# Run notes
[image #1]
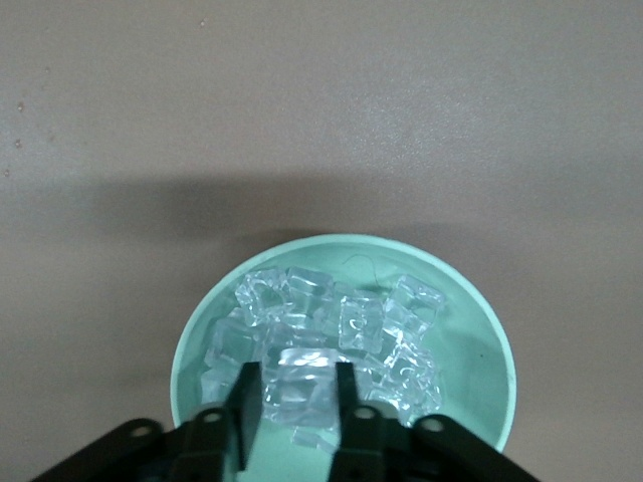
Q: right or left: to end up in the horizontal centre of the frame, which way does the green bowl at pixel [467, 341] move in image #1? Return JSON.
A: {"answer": "left"}
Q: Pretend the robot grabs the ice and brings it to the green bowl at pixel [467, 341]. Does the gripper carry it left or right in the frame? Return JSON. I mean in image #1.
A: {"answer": "right"}
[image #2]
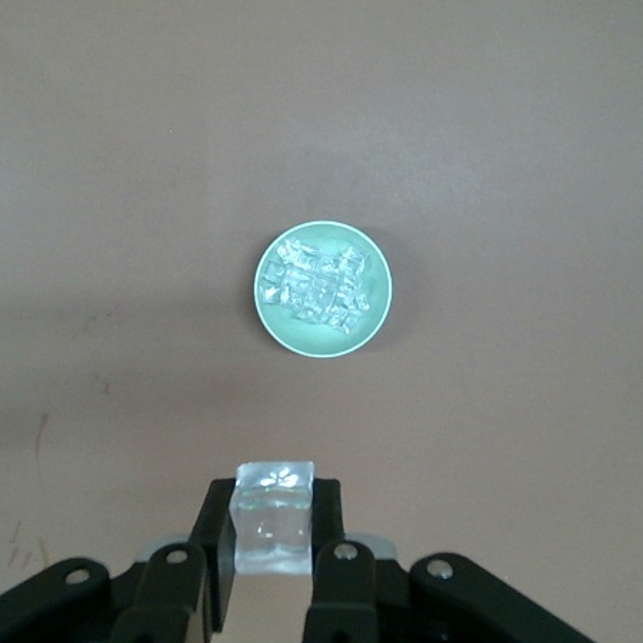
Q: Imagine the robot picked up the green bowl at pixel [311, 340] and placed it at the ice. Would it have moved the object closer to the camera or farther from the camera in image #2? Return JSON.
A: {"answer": "closer"}
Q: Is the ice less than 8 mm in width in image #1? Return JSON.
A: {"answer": false}
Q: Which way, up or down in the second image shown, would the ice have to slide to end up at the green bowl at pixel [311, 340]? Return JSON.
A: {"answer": "up"}
